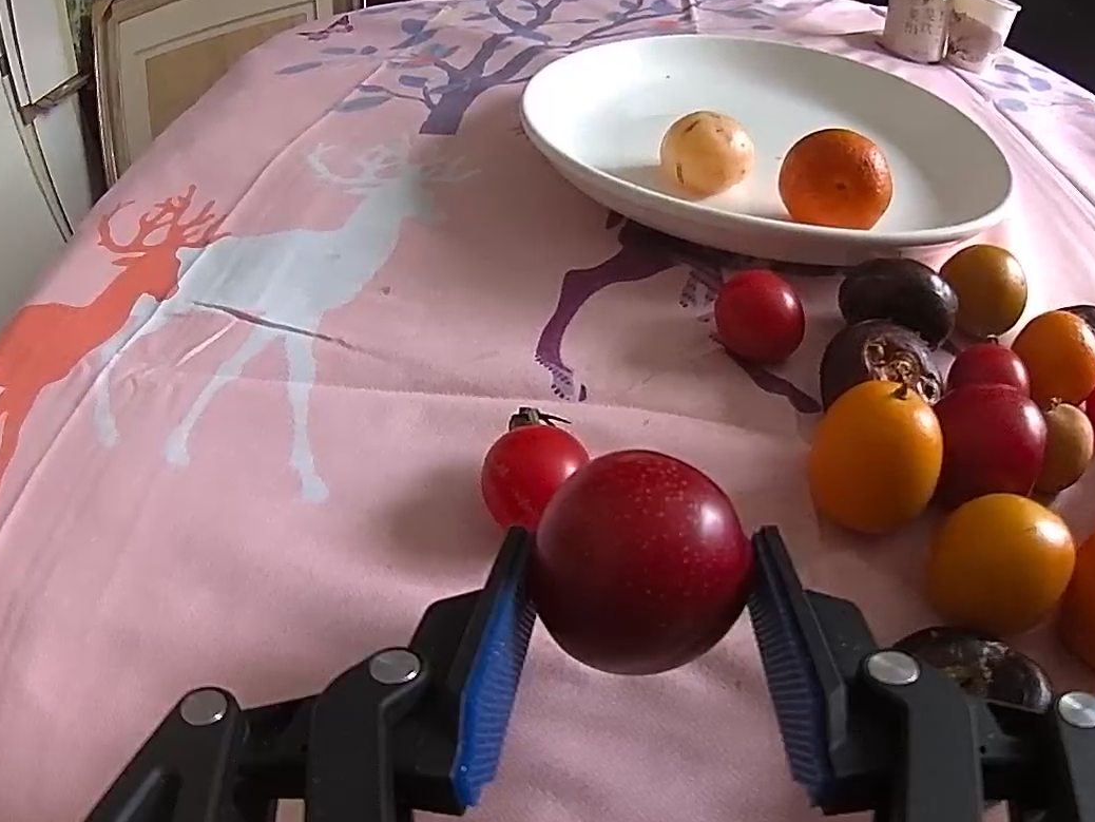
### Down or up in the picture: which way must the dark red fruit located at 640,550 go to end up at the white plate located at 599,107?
up

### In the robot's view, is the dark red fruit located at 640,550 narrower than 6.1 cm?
yes

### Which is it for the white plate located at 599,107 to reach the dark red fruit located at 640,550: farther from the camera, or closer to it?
closer

